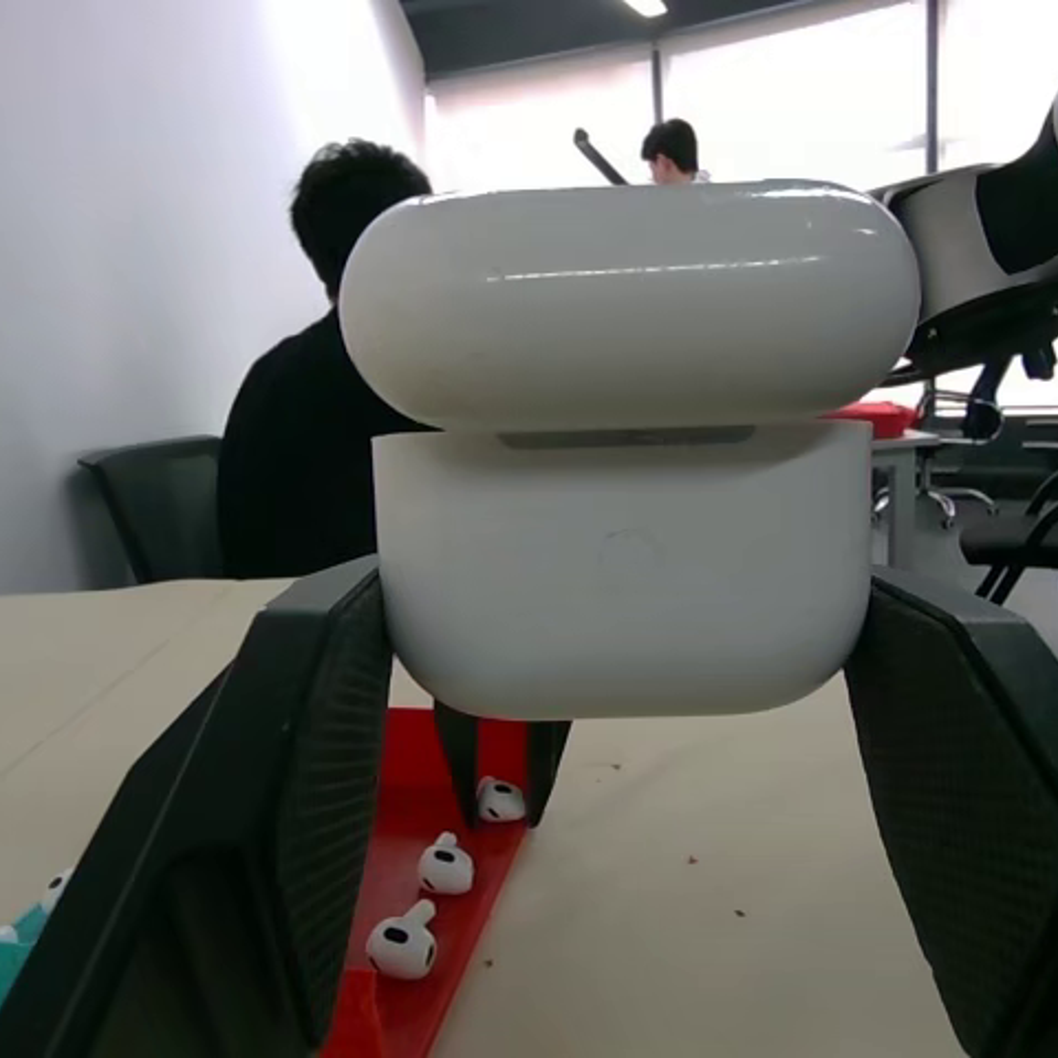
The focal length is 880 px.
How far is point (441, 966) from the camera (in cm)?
26.2
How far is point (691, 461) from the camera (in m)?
0.084
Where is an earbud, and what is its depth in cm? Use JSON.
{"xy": [397, 946], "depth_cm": 25.8}
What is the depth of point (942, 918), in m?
0.073
